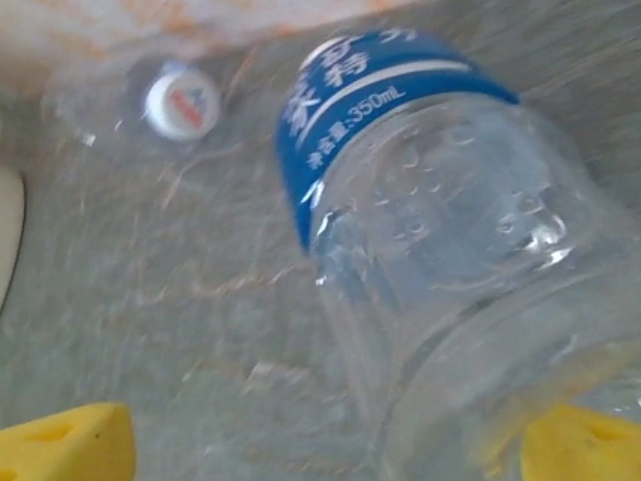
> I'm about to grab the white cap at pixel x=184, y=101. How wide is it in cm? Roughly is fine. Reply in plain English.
About 4 centimeters, judging by the image.
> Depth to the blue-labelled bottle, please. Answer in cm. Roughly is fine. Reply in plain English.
12 centimeters or so.
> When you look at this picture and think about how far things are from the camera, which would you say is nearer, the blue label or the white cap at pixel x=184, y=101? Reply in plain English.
That would be the blue label.
